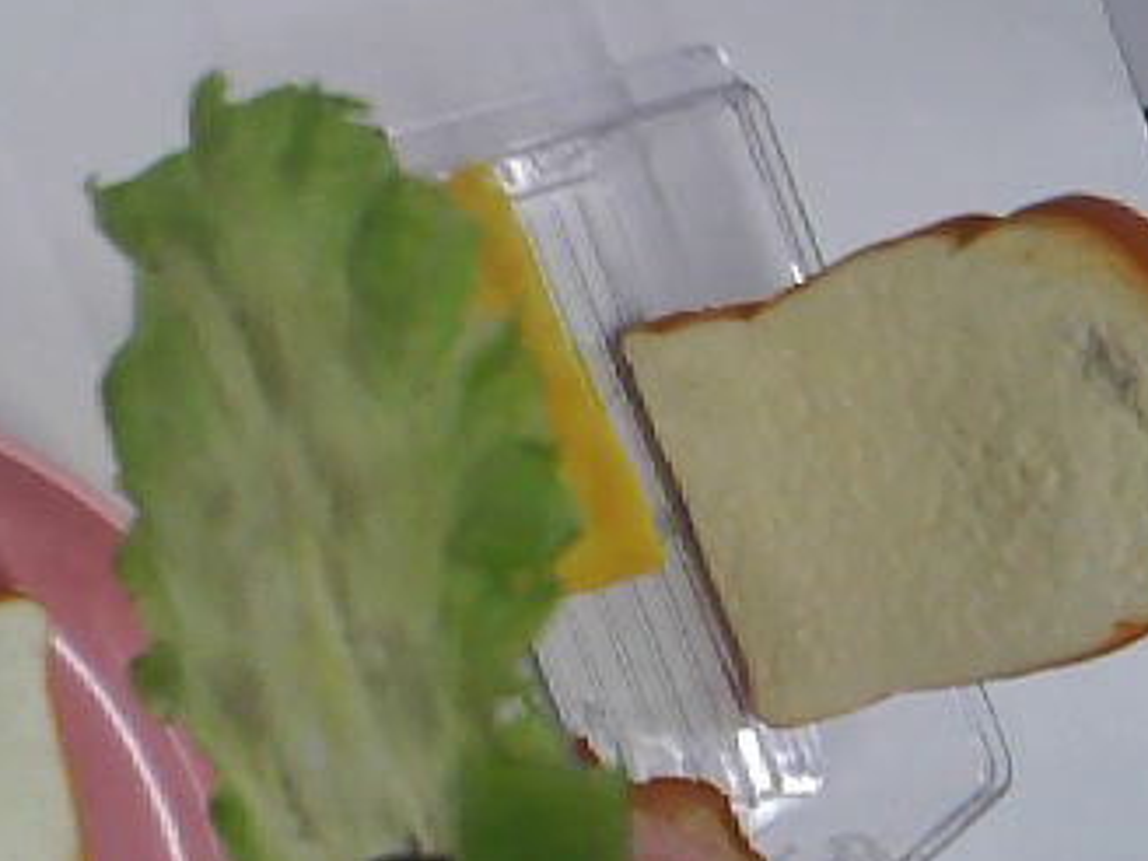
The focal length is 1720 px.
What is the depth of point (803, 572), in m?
0.410
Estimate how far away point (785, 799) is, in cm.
44.0
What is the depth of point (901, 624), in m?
0.397
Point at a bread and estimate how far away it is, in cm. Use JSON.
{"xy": [967, 460], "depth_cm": 37.5}
